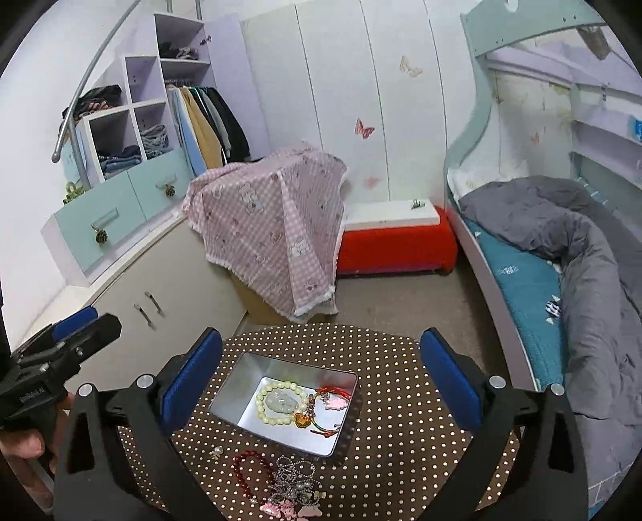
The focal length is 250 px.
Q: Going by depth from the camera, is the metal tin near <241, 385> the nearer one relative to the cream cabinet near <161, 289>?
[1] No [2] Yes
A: [2]
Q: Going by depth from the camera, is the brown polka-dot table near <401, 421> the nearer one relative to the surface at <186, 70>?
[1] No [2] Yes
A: [2]
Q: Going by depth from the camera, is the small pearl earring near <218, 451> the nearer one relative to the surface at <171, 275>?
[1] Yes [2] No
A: [1]
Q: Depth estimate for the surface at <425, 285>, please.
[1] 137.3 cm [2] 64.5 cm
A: [1]
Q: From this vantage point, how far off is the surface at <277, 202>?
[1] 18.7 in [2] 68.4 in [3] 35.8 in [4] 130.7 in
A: [3]
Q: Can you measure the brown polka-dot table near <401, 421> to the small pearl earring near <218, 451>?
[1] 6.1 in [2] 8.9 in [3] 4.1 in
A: [2]
